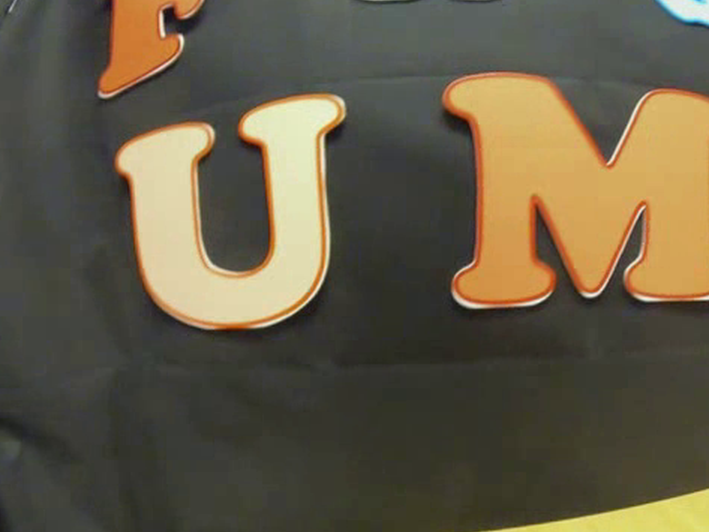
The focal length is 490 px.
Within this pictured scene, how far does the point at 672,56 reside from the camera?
496 millimetres

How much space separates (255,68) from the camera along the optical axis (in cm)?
58.0

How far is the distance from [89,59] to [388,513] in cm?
94.1

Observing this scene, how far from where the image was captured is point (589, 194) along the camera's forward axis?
52.6 centimetres

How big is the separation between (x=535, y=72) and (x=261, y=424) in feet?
2.07

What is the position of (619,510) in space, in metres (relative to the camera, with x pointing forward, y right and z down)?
(0.577, 0.416, 0.426)

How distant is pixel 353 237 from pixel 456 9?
370mm

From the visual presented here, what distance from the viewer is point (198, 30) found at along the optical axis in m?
0.59

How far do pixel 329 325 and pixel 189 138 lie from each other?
13.41 inches

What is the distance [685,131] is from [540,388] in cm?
44.4

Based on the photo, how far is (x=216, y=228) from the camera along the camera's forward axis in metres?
0.60

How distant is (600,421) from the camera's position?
55.6 centimetres

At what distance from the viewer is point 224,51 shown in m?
0.59

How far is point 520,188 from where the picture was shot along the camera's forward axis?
538 millimetres

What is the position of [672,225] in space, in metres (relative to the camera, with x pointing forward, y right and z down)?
(0.514, 0.394, -0.079)

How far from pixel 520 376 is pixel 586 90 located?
1.411 feet

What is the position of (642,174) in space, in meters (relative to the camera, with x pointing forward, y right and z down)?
(0.514, 0.346, -0.148)

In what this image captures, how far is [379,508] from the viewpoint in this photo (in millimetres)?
608
